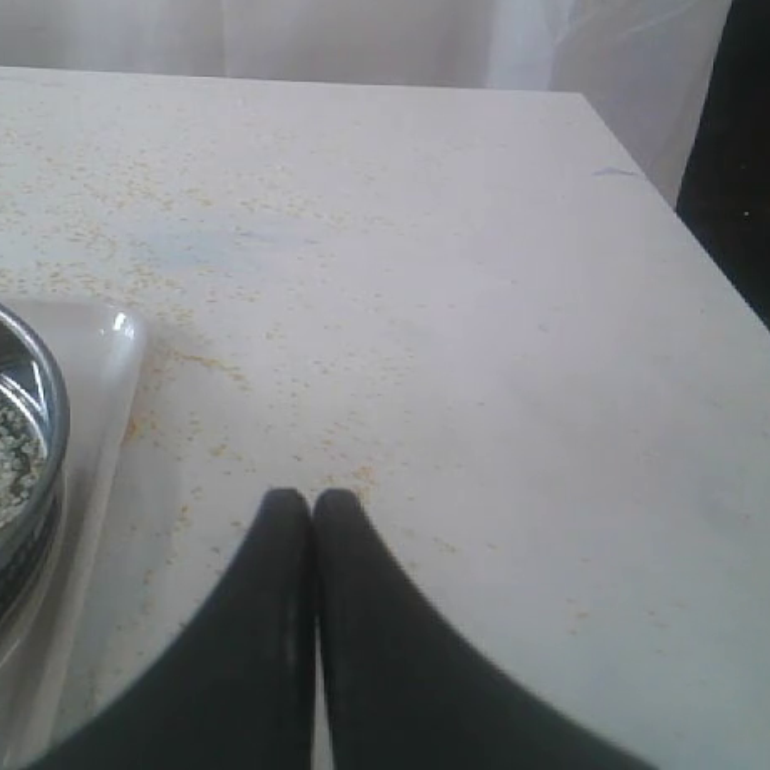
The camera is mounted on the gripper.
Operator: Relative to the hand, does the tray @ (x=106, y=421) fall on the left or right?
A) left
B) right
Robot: A) left
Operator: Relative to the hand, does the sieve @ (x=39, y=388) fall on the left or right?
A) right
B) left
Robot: B) left
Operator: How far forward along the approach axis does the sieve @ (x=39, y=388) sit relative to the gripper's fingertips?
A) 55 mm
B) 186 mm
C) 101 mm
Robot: B) 186 mm
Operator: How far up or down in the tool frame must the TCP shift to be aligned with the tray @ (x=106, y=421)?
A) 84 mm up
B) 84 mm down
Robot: B) 84 mm down
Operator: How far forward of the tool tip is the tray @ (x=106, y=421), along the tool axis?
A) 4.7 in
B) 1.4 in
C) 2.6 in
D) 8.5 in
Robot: D) 8.5 in
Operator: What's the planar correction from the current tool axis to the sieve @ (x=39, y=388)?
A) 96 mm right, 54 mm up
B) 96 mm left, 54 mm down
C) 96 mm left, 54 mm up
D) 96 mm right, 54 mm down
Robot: B) 96 mm left, 54 mm down
